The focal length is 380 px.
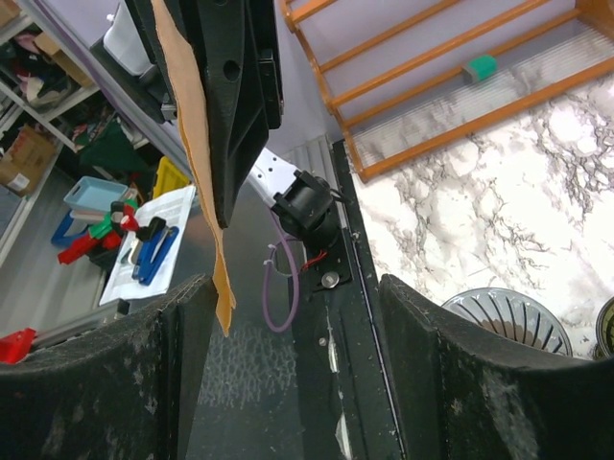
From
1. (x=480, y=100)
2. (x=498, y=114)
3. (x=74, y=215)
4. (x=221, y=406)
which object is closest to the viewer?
(x=221, y=406)

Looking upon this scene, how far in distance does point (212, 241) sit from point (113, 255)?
66.47 inches

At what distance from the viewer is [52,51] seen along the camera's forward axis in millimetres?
1879

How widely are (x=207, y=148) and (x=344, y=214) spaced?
0.505m

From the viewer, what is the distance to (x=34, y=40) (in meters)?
1.849

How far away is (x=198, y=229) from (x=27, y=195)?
1.861 m

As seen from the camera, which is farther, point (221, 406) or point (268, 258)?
point (268, 258)

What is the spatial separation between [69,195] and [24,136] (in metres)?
0.413

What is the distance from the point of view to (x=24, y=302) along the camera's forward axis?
2.189 m

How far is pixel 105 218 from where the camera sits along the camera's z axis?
2.262 metres

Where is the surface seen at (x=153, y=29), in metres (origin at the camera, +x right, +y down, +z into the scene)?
(-0.074, -0.096, 0.176)

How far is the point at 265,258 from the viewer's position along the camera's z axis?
27.95 inches

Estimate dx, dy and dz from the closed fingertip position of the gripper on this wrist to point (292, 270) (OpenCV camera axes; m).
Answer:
(-0.025, 0.045, 0.495)

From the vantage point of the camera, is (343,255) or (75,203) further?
(75,203)

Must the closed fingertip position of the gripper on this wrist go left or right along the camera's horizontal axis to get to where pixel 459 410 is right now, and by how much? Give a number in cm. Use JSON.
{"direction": "right", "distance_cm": 3.3}

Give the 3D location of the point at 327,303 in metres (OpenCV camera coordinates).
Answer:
(0.028, 0.111, 0.593)

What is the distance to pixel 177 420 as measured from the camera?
10.5 cm

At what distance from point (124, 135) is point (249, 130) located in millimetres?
2437

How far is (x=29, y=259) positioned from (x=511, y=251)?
2.720 m

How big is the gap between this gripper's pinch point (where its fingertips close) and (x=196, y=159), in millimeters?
75

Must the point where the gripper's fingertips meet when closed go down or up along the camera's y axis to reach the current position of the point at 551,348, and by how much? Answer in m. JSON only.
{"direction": "down", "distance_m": 0.072}

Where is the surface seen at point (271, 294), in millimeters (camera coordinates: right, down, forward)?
(-66, 107, 651)

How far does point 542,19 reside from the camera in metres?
0.690

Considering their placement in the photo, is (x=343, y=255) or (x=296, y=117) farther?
(x=296, y=117)

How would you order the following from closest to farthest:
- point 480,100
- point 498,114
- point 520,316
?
1. point 520,316
2. point 498,114
3. point 480,100

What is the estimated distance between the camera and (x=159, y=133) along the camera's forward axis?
0.756m

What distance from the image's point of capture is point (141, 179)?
2.575m
